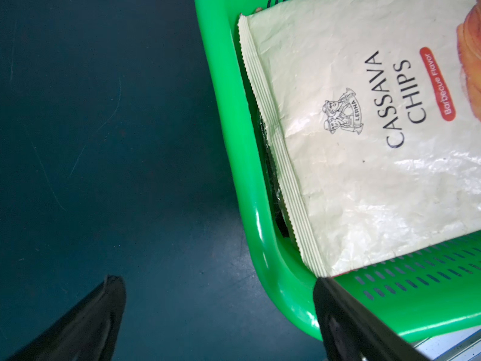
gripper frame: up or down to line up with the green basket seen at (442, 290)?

Shift down.

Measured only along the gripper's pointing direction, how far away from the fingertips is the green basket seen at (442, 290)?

Still 0.017 m.

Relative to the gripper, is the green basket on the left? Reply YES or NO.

NO

